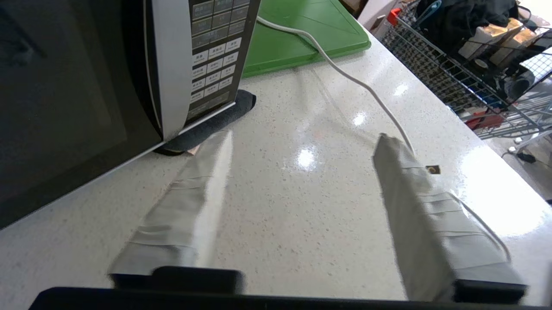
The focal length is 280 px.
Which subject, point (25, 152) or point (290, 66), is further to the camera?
point (290, 66)

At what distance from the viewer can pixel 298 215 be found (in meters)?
0.40

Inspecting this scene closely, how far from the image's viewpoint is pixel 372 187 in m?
0.47

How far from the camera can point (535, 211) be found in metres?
0.57

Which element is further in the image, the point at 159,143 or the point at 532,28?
the point at 532,28

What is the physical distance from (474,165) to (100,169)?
0.67m

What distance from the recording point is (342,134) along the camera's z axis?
502 millimetres

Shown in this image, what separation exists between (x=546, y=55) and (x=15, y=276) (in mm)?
1359

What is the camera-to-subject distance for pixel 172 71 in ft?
0.77

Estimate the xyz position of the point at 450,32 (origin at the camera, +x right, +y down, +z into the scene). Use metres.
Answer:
(0.627, -0.445, 0.982)

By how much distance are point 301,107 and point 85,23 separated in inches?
14.46

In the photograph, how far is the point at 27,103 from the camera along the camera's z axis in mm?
187

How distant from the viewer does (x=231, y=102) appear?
40.0 cm

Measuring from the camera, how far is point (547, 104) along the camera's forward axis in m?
0.93

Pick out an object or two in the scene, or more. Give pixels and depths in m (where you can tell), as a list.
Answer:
- white cable (376, 97)
- green board (298, 34): 0.569 m

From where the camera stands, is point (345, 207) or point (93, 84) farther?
point (345, 207)

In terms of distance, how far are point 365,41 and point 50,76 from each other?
0.61 meters

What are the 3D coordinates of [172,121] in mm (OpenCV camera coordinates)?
(-109, -36, 288)
